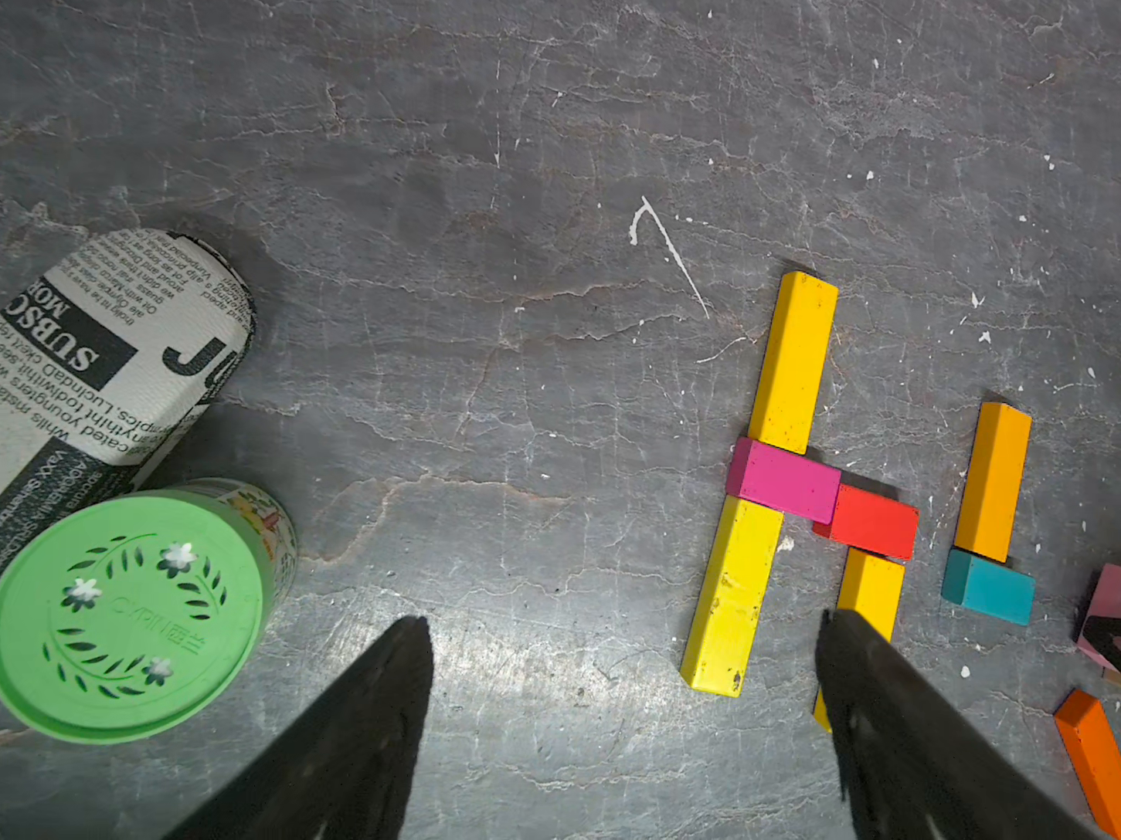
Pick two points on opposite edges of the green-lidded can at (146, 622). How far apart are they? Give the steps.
True size ≈ 6.7 cm
Opposite edges: (110, 500), (176, 723)
Size in the image = √((176 − 110)² + (723 − 500)²) = 233 px
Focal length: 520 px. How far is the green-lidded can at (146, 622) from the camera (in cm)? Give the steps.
Depth = focal length × true size / size in the image = 520 × 6.7 / 233 = 15.0 cm
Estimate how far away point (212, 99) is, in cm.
21.4
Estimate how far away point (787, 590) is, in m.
0.289
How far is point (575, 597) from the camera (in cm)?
25.1
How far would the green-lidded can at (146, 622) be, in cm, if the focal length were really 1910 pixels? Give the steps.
Depth = focal length × true size / size in the image = 1910 × 6.7 / 233 = 54.9 cm
